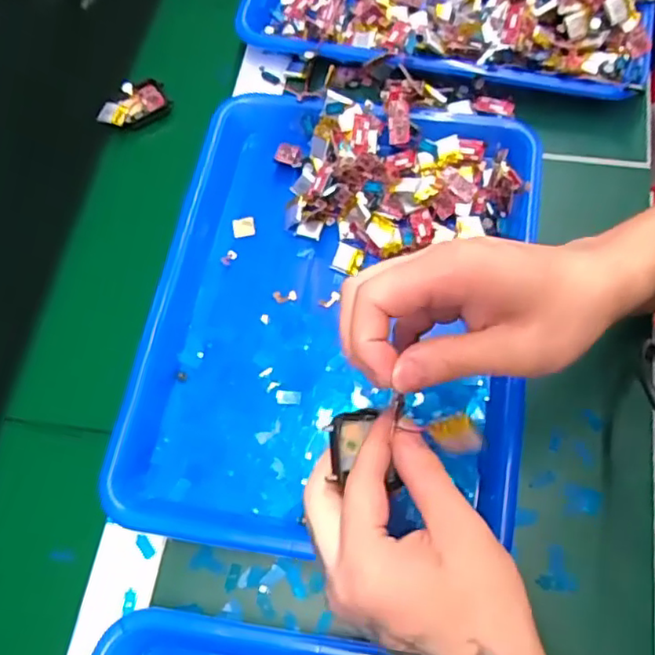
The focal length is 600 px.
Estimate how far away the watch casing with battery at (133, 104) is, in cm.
50.8
